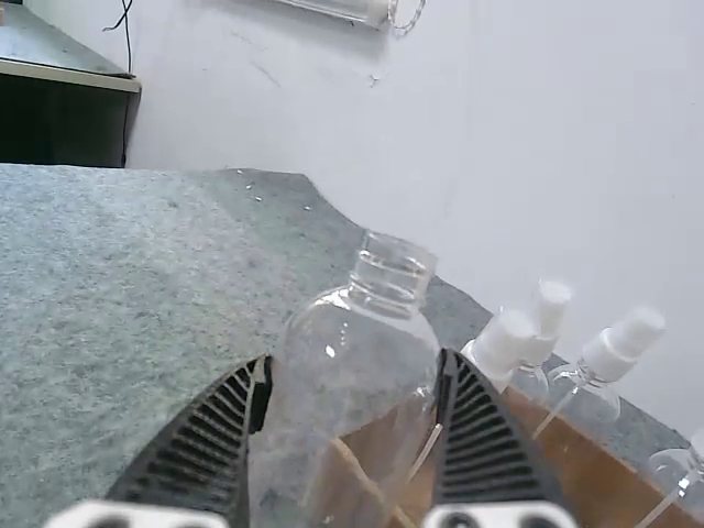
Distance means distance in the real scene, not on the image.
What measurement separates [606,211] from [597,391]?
25.4cm

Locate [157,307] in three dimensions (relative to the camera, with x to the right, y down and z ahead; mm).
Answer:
(-166, 35, 404)

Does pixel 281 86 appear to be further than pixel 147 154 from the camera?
No

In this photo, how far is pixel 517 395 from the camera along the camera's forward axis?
0.27m

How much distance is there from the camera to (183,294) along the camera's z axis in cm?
43.1

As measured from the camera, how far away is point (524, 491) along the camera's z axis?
0.270ft

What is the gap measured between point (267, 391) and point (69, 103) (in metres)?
1.37

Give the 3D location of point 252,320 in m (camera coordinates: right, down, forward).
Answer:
(-0.094, 0.048, 0.424)

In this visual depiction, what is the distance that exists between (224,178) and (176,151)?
435 mm

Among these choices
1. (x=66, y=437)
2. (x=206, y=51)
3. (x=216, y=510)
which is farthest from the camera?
(x=206, y=51)

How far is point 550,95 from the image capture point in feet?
1.64

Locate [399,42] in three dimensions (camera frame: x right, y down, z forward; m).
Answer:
(0.047, -0.281, 0.629)

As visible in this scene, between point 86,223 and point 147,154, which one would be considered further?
point 147,154

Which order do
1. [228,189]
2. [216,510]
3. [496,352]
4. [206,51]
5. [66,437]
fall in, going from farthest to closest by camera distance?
[206,51], [228,189], [66,437], [496,352], [216,510]

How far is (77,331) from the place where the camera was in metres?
0.35

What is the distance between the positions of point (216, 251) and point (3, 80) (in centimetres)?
98.9

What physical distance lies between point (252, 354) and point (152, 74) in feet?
3.20

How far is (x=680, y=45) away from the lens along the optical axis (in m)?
0.42

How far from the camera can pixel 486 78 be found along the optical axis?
54.8cm

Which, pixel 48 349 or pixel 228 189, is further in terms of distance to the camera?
pixel 228 189

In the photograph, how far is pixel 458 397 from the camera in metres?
0.11

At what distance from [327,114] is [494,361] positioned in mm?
611

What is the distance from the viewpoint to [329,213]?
72.1 cm
